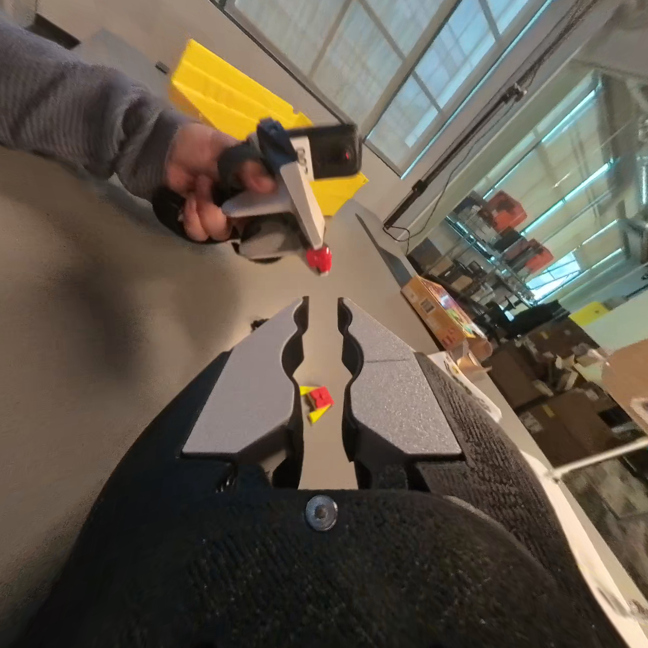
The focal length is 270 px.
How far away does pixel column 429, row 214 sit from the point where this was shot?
344.1 cm

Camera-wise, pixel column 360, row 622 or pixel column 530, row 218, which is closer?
pixel column 360, row 622

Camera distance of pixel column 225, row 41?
204.5 cm

